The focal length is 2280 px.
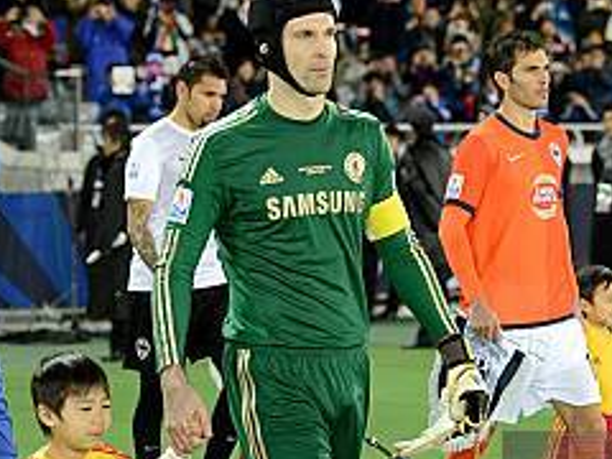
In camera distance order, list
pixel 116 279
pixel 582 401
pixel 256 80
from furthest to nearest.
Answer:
pixel 256 80, pixel 116 279, pixel 582 401

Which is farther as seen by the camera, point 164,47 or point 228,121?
point 164,47

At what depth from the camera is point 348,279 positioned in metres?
6.39

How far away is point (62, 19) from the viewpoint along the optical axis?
2376cm

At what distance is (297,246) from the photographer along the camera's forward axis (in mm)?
6300

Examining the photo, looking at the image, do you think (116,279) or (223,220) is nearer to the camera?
(223,220)

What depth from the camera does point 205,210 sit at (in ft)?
20.5

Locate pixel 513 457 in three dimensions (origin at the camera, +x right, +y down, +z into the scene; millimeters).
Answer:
(1030, 1130, 11258)

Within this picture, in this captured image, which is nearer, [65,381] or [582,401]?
[65,381]

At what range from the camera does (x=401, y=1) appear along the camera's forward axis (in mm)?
26616

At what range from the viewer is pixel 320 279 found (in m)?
6.30

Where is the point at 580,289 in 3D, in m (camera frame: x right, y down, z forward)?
(1.22, 0.27, 10.13)

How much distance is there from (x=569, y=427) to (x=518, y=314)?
0.55 m

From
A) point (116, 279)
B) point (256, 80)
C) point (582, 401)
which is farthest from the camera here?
point (256, 80)

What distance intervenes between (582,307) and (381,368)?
325 inches

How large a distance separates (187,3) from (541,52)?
15.8m

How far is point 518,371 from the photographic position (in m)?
9.32

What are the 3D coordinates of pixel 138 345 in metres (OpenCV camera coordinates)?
(-0.84, 0.58, 11.51)

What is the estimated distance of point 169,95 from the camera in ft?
74.0

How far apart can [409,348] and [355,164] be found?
44.8 feet

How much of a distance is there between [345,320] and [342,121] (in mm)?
557

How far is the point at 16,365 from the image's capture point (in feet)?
61.0

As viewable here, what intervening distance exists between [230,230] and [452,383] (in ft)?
2.45
